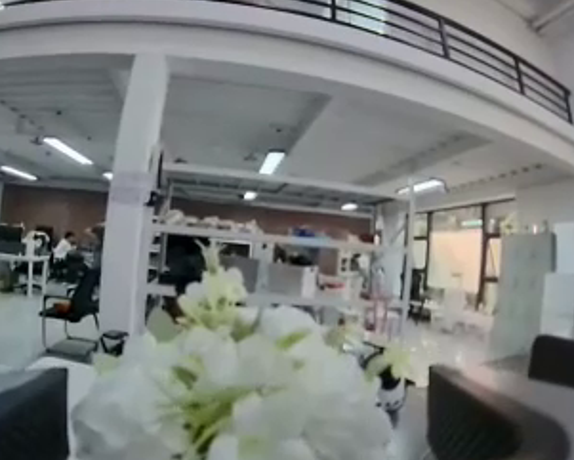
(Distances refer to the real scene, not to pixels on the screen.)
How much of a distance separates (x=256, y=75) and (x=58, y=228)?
5.45 meters

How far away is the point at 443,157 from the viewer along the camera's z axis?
12.179 ft

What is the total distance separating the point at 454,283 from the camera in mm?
5573

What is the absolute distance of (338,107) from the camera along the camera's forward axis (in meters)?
2.86

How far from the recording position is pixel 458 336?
4.70 m

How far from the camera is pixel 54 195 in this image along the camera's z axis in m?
4.87

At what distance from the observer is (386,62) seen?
2.13 meters

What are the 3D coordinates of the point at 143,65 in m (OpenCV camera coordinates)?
(-0.970, -1.155, 1.696)

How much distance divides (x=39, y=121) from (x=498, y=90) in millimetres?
5568

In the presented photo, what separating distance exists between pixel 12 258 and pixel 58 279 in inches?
61.44

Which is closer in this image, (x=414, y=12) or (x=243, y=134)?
(x=414, y=12)

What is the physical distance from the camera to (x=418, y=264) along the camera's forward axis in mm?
6420

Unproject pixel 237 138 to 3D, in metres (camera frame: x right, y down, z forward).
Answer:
(-0.682, -1.295, 3.893)

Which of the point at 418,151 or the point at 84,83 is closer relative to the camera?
the point at 84,83

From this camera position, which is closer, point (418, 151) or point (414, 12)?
point (414, 12)

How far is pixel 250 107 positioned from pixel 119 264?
2253 millimetres

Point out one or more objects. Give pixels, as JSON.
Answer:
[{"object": "flowers", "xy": [237, 405]}]

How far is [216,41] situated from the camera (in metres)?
1.82
